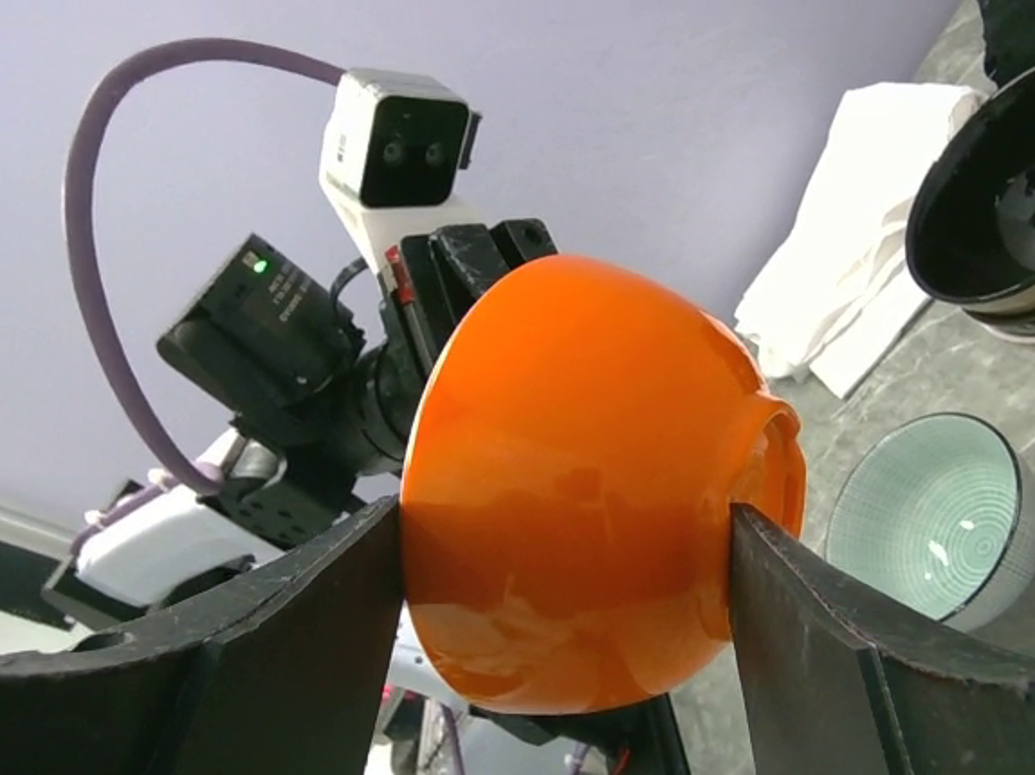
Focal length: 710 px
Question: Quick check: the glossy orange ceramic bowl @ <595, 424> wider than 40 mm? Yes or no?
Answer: Yes.

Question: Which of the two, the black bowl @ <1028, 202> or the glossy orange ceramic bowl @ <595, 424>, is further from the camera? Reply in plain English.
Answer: The black bowl is the farther one.

